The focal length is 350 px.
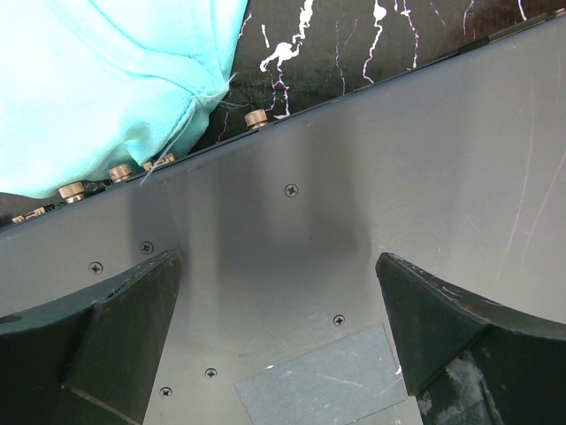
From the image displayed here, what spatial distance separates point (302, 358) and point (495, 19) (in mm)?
214

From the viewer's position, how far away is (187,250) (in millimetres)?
153

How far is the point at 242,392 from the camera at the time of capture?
171 mm

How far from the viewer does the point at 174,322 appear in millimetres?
159

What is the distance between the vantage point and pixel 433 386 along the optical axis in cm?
9.7

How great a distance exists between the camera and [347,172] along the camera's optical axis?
155 millimetres

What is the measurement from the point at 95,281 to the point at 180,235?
4.3 centimetres

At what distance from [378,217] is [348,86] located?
0.257ft

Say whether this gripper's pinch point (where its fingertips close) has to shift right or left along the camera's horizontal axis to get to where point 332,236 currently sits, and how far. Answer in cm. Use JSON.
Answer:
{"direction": "right", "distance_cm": 2.4}

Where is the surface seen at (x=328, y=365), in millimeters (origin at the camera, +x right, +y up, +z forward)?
(22, -76, 174)

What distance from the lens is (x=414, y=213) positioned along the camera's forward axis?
0.534 feet

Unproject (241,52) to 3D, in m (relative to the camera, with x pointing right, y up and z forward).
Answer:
(-0.022, 0.085, 0.180)

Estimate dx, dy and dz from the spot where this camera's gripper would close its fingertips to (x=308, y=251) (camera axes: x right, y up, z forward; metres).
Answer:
(0.013, 0.003, 0.011)

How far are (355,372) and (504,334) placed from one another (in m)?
0.124

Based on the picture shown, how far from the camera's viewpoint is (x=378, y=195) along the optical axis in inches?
6.25

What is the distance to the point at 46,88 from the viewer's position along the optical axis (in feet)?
0.474

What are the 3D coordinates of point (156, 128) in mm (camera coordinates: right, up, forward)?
(-53, 36, 141)

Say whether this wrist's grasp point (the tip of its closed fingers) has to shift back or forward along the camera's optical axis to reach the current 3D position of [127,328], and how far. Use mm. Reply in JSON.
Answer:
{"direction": "back", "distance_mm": 52}

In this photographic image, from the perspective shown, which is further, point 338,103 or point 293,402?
point 293,402

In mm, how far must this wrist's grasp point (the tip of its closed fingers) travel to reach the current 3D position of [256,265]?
15

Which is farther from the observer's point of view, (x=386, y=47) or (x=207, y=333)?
(x=386, y=47)

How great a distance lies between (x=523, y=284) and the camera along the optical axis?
178mm

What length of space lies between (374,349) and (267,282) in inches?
2.65

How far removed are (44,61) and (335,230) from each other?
14.5cm

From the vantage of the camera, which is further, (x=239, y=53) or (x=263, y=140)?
(x=239, y=53)
